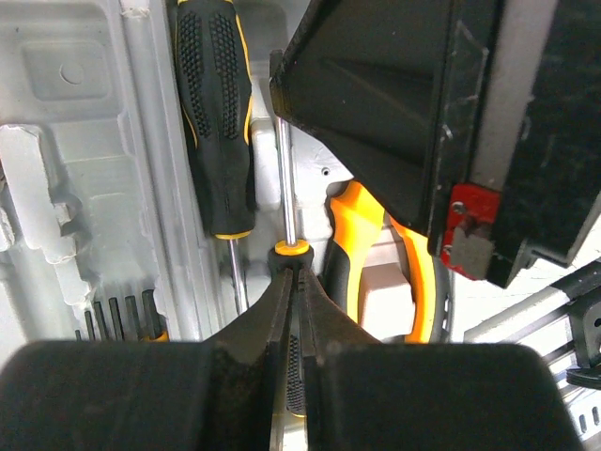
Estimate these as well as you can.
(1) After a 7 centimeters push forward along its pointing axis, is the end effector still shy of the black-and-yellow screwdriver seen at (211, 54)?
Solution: no
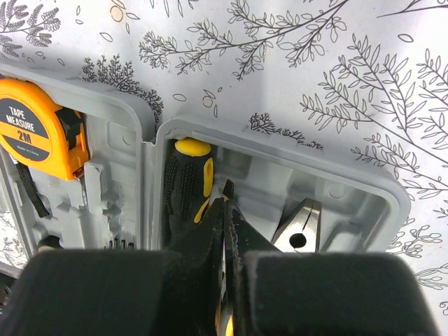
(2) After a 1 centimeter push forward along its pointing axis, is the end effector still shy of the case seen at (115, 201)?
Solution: yes
